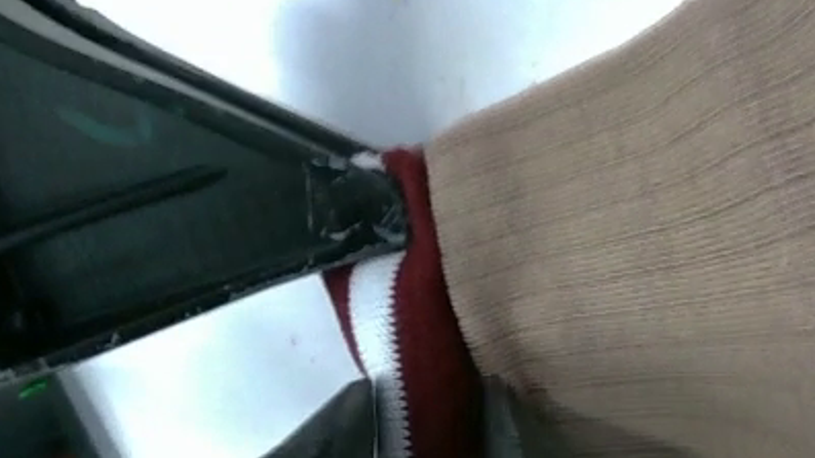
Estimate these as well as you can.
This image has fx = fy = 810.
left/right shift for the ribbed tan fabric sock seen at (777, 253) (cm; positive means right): +4.9
